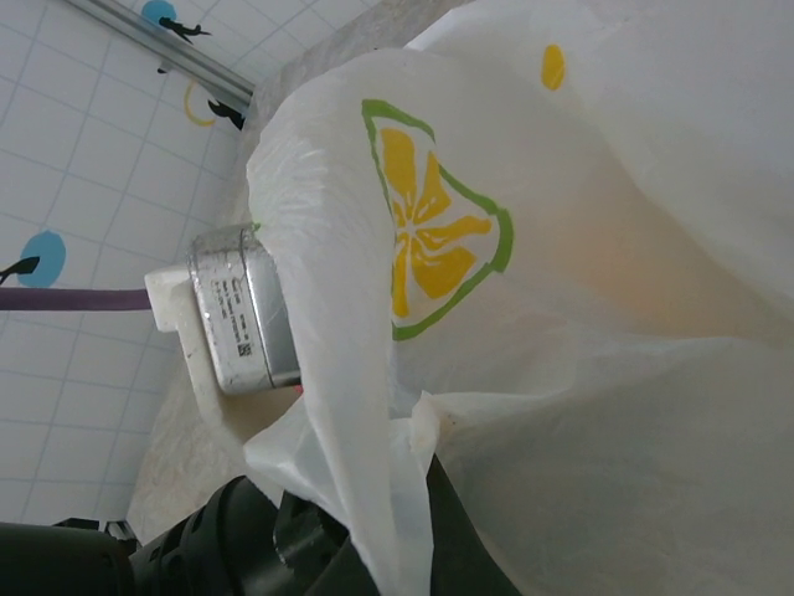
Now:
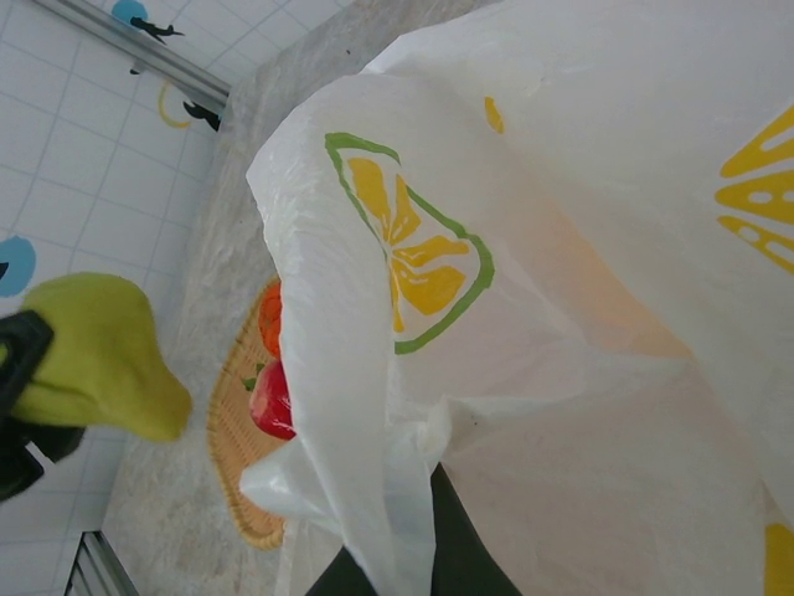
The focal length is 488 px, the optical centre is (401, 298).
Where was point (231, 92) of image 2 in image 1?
[255, 91]
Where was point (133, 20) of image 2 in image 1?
[162, 20]
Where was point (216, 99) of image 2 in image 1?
[240, 98]
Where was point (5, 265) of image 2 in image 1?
[36, 259]
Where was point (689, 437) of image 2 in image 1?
[733, 421]
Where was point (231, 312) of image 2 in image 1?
hidden
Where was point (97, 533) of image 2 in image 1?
[121, 523]
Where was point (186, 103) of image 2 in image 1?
[211, 102]
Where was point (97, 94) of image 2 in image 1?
[126, 93]
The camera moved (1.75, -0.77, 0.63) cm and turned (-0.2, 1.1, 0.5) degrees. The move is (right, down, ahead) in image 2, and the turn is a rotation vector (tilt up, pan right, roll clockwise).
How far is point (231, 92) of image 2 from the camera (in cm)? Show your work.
Match in image 1: (255, 91)
Lens distortion: small
Corrected for the turn = (255, 91) rotated by (0.2, -1.1, -0.5) degrees = (243, 89)
Disparity in x = 243 - 231 = 12 px
Pixels from centre = 243 - 401 = -158 px
Depth = (focal length * move right - pixels from centre * move ahead) / disparity = (488 * 1.75 - (-158) * 0.63) / 12 = (854 - (-99.54)) / 12 = 953.54 / 12 = 79.5 cm
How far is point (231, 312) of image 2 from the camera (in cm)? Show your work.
Match in image 1: hidden, so can't triangulate
Depth ~ 56.1 cm
